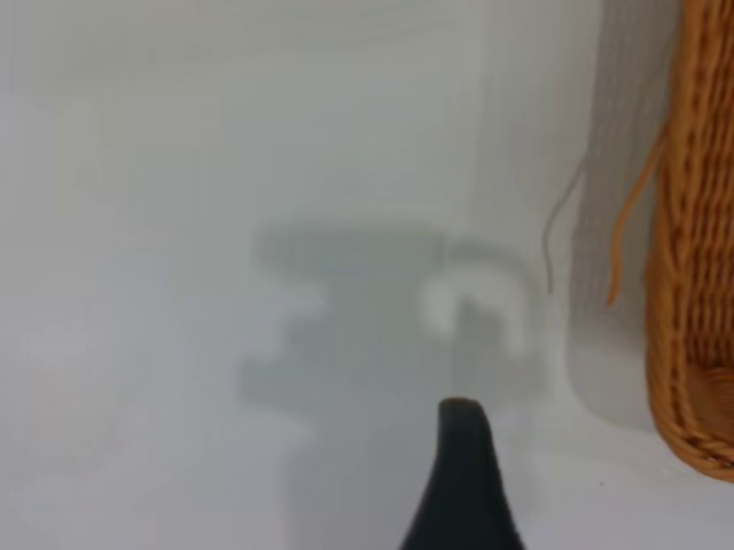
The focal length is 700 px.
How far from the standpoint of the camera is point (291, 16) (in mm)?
389

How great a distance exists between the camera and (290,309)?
1.268 ft

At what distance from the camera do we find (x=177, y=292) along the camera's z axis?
389 mm

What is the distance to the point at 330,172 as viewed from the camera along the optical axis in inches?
15.23

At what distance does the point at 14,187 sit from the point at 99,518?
18.9cm

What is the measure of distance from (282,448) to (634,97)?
0.269m

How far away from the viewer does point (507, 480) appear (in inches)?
14.99

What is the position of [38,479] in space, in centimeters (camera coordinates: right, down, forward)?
(-18.5, 10.8, 39.1)

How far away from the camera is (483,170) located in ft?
1.258

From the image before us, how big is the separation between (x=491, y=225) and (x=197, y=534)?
0.233 m

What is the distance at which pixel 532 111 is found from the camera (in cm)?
38.3

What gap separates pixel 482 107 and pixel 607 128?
2.67 inches

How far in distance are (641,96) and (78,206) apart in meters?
0.313

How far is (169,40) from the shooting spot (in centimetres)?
39.2

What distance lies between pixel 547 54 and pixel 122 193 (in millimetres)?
245

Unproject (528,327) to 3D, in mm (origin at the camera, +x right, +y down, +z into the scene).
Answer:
(83, 24, 381)

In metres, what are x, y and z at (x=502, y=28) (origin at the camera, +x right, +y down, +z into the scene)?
(0.070, -0.139, 0.384)

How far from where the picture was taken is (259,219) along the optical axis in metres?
0.388
